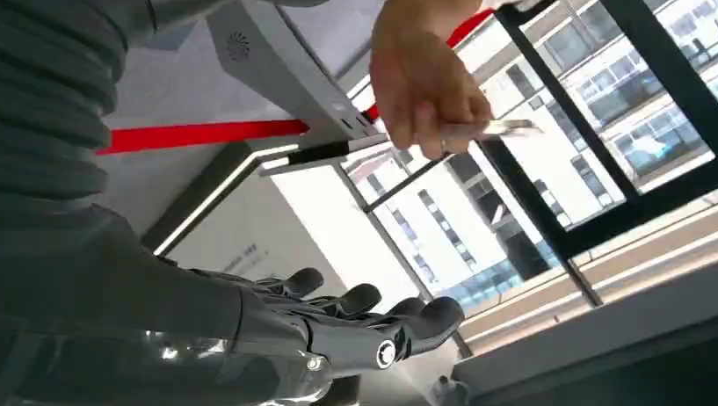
Question: Straight-line distance, point [477, 58] to point [513, 322] in metres?
Answer: 2.70 meters

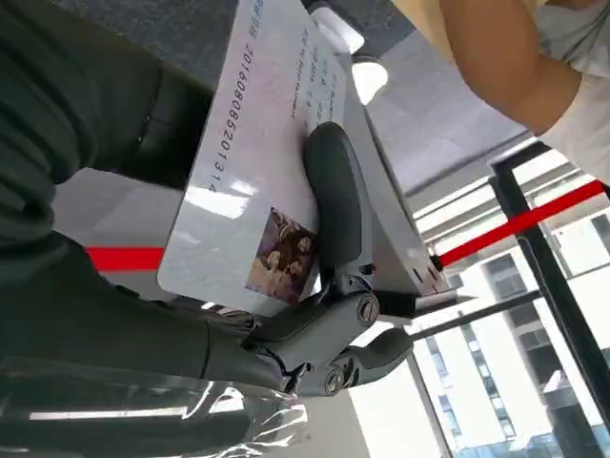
Question: Straight-line distance, point [352, 34] to point [552, 186] in metres?
Answer: 2.68 meters

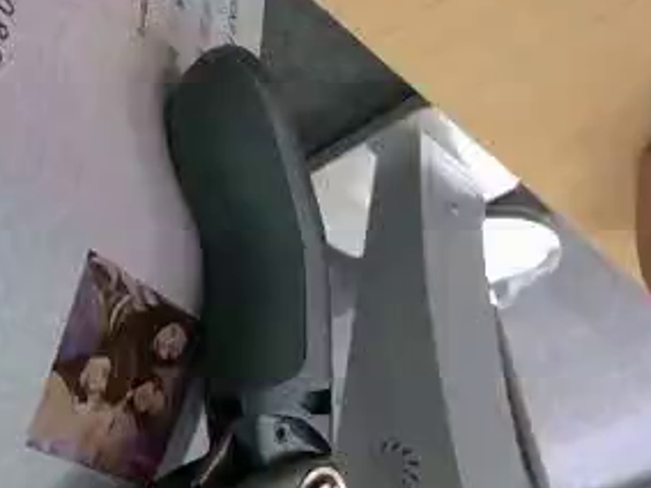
Question: Straight-line distance, point [383, 443] to point [511, 224] in metres?
Answer: 0.57 meters

